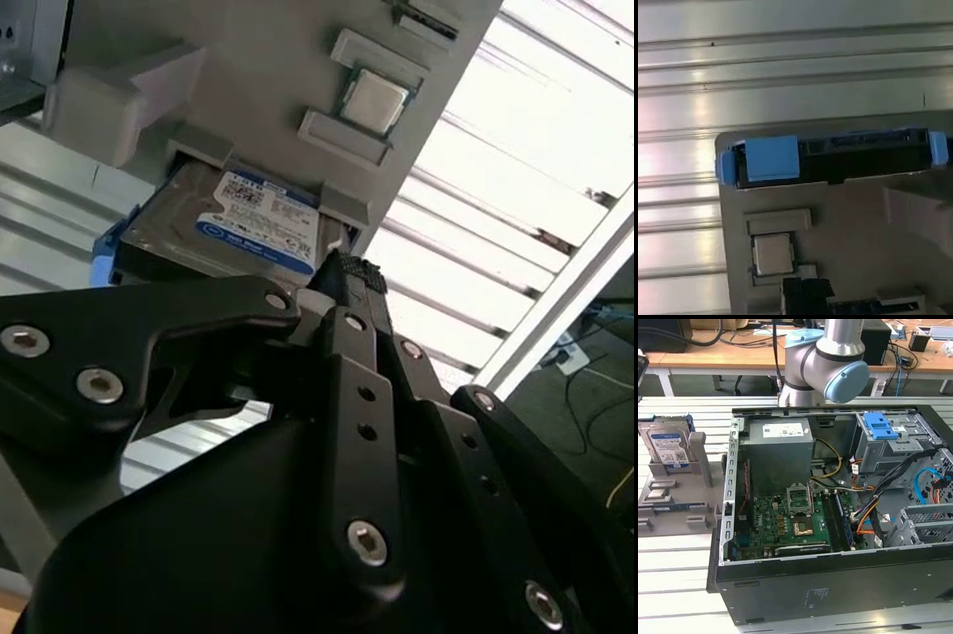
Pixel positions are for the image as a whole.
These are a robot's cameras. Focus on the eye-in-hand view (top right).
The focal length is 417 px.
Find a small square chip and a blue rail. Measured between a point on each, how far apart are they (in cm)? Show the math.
Small square chip: at (772, 253), depth ≈ 34.6 cm
Blue rail: at (768, 159), depth ≈ 20.6 cm
Offset in the image plane ≈ 8.6 cm
Depth offset = 34.6 - 20.6 = 14.0 cm
Straight-line distance = √(offset in the image plane² + depth offset²) = √(8.6² + 14.0²) = 16.4 cm
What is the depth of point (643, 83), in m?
0.37
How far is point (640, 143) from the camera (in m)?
0.36
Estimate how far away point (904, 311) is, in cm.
33.2
